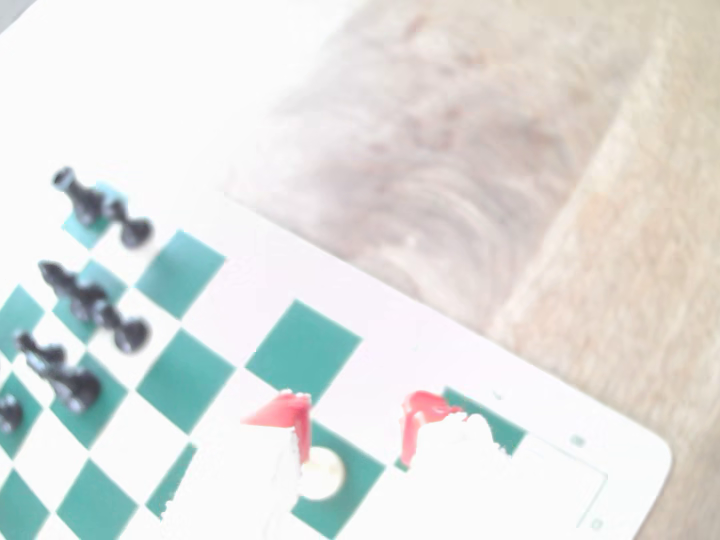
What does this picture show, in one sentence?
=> A gripper with red-tipped fingers reaches over a green and white chessboard with several black pieces and a pale piece near the fingers.
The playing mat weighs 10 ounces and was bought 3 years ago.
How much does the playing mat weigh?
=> The playing mat weighs 10 ounces.
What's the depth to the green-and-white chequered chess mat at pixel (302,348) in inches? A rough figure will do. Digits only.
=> 10
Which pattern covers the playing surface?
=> Green and white checks
